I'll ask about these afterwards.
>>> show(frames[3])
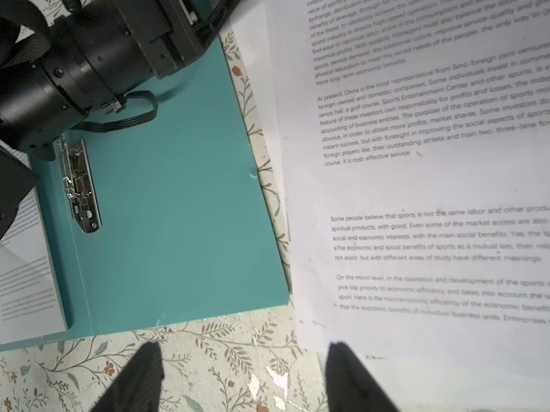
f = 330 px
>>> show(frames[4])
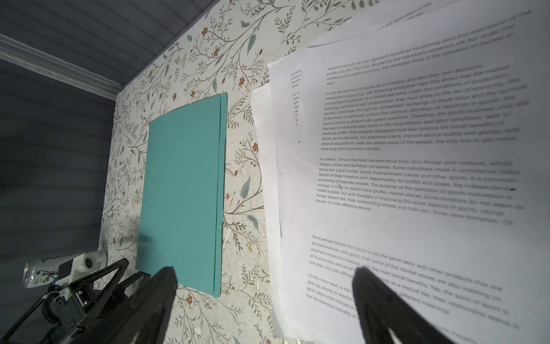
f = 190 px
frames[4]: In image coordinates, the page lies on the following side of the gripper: right.
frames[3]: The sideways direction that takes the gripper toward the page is right.
